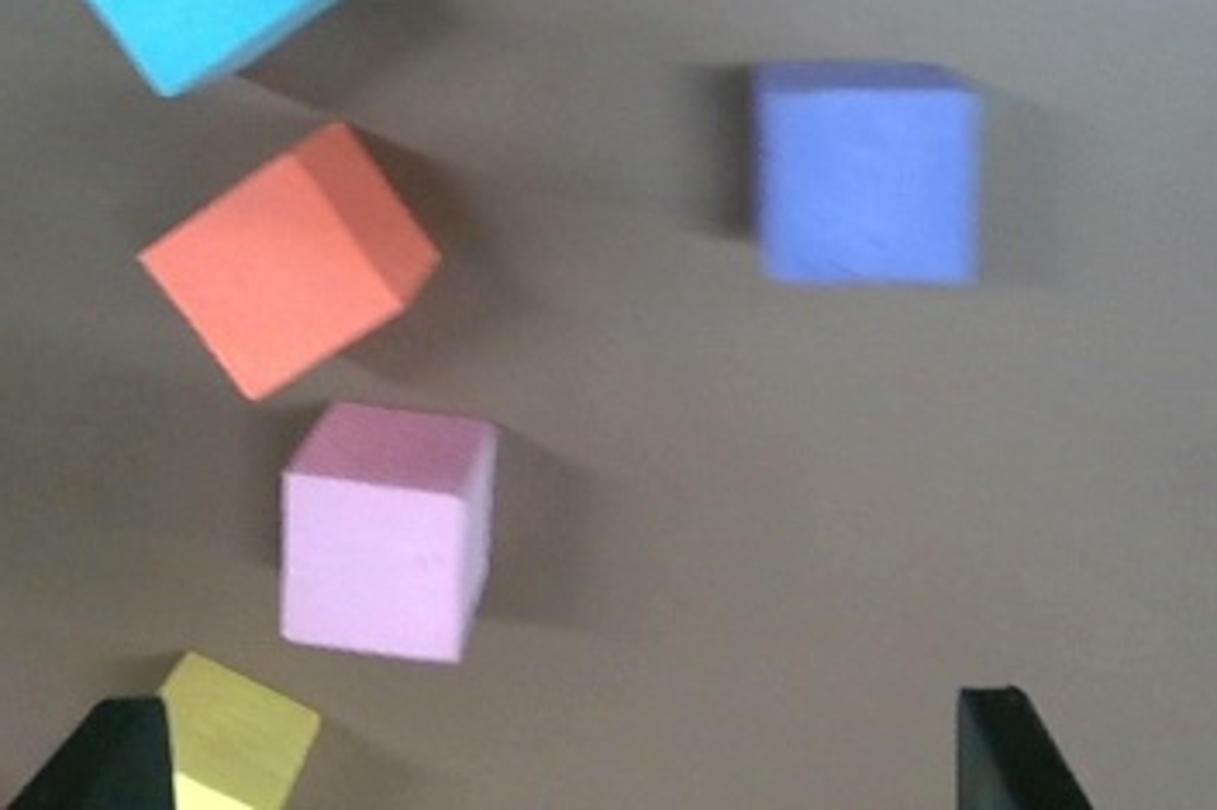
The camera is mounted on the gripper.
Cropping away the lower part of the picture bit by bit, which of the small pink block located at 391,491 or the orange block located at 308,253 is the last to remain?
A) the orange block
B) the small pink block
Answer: A) the orange block
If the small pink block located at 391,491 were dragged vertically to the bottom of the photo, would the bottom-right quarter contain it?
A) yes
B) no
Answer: B) no
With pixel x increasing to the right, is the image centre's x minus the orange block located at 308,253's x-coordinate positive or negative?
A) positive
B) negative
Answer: A) positive
